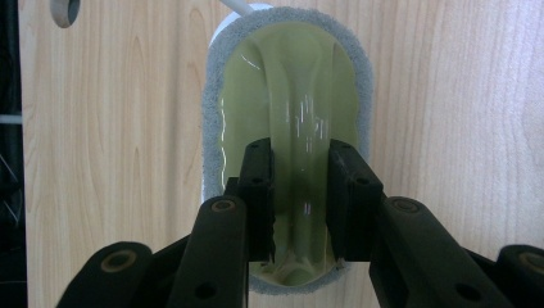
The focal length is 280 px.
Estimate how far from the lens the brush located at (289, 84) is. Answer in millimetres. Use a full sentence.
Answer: The z-distance from the camera to the brush located at (289, 84) is 95 millimetres.
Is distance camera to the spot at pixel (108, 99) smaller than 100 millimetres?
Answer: no
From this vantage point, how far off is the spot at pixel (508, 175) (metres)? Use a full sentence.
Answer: The spot at pixel (508, 175) lies at roughly 0.144 metres from the camera.
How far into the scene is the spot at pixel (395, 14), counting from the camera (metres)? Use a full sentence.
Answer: Looking through the camera, the spot at pixel (395, 14) is about 0.160 metres away.
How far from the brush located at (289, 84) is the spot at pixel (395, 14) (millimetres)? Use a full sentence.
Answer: The distance separating the spot at pixel (395, 14) and the brush located at (289, 84) is roughly 109 millimetres.
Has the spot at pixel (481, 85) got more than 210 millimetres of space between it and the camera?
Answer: no
